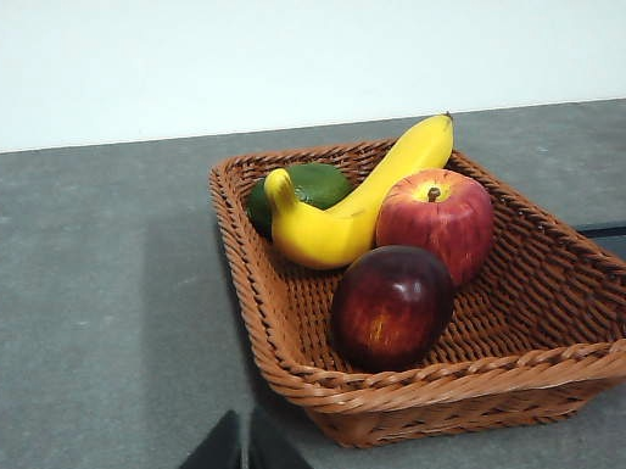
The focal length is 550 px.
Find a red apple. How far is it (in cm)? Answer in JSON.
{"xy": [437, 210], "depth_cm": 32.1}
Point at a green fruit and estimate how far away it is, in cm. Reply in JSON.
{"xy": [322, 185], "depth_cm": 40.3}
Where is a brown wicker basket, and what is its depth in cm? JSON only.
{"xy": [548, 291], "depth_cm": 31.0}
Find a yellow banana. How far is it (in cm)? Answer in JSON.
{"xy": [322, 240], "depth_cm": 34.7}
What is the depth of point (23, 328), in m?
0.362
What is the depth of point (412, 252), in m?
0.282
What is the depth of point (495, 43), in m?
0.699
